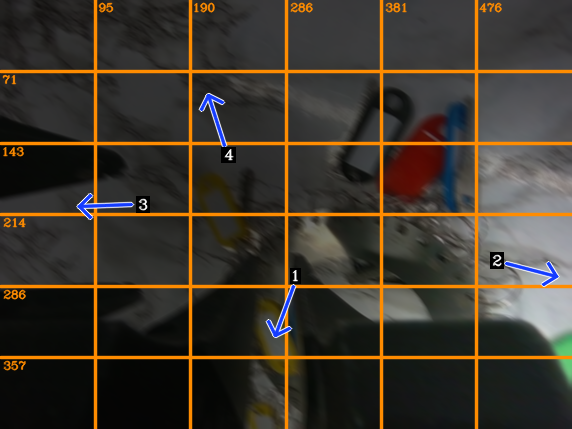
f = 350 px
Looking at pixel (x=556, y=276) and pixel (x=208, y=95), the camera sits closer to pixel (x=556, y=276).
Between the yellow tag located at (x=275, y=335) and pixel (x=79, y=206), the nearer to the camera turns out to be the yellow tag located at (x=275, y=335).
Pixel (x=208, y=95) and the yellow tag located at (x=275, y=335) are 15.0 cm apart.
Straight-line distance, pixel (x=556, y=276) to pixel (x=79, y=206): 30.5 cm.
